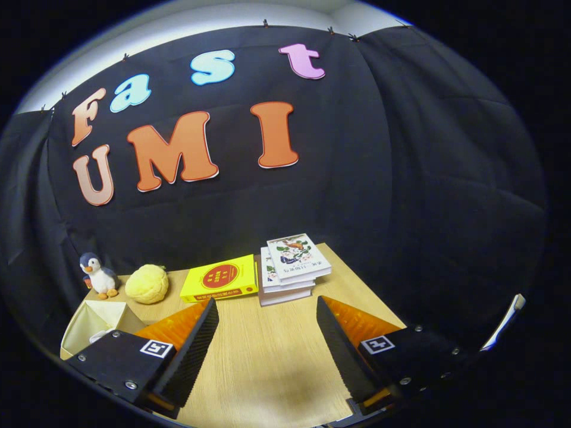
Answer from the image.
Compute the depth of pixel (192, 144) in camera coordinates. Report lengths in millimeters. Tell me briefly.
From where the picture was taken, pixel (192, 144) is about 625 mm away.
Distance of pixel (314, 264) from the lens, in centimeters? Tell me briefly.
From the viewpoint of this photo, pixel (314, 264) is 52.4 cm away.
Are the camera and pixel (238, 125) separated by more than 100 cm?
no
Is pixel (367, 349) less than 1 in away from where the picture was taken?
no
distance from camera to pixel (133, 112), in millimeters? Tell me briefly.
In camera coordinates, pixel (133, 112) has a depth of 511 mm.
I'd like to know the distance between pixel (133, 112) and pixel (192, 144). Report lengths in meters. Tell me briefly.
Measured point to point, pixel (133, 112) and pixel (192, 144) are 0.356 m apart.
